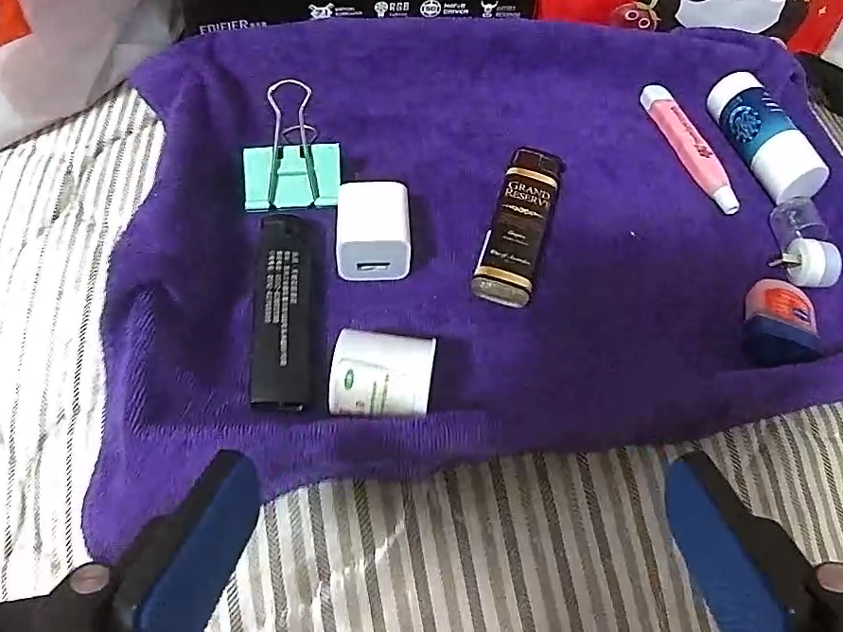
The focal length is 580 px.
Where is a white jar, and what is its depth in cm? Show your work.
Location: (380, 374)
Opposite edges: (331, 371), (429, 382)
Span in pixels = √((429 - 331)² + (382 - 371)²) = 99 px
Actual span ≈ 3.1 cm
Distance from the camera = focal length · actual span / span in pixels = 580 · 3.1 / 99 = 18.2 cm
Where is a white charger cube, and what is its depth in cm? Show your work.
Location: (374, 232)
Opposite edges: (374, 181), (374, 281)
Span in pixels = 281 - 181 = 100 px
Actual span ≈ 3.8 cm
Distance from the camera = focal length · actual span / span in pixels = 580 · 3.8 / 100 = 22.0 cm
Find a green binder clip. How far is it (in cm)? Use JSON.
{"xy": [290, 175], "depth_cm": 23.1}
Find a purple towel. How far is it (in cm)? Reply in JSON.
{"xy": [568, 374], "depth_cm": 21.3}
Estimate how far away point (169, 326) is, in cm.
17.6
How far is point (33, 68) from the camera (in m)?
0.210
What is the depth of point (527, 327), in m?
0.221
